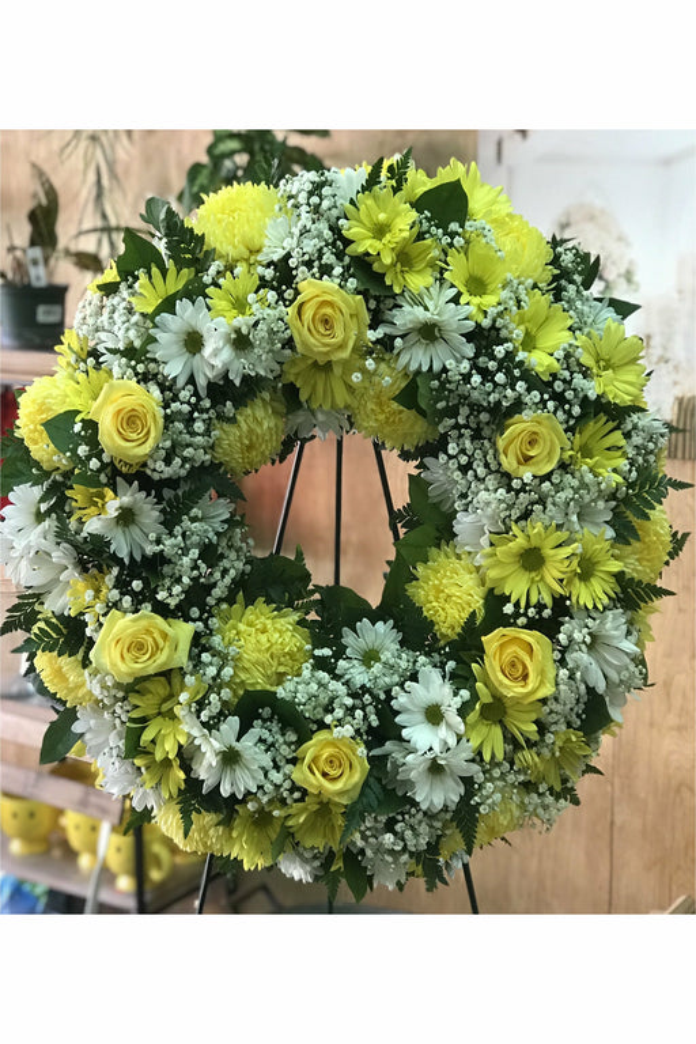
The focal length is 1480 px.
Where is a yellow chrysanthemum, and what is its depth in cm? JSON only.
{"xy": [263, 643], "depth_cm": 125.2}
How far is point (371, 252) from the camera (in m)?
1.248
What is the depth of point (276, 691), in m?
1.248
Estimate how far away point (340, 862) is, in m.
1.248
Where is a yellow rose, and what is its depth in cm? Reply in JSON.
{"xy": [140, 645], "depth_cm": 120.5}
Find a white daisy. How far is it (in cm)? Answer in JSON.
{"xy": [192, 344], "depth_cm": 123.5}
